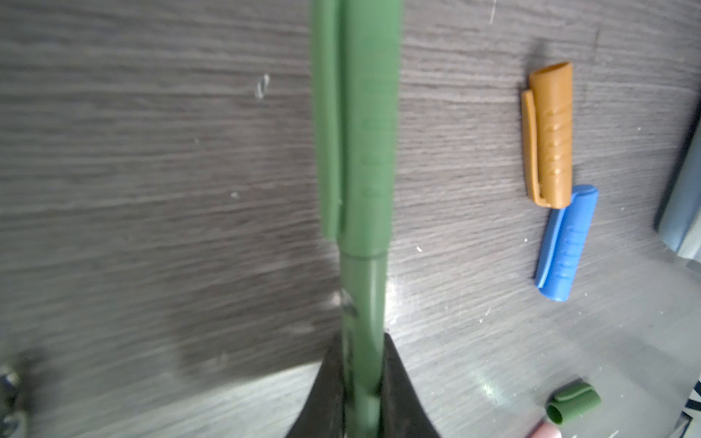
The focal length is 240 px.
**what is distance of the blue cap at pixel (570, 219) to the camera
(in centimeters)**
12.1 cm.

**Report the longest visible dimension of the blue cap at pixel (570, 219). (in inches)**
2.3 in.

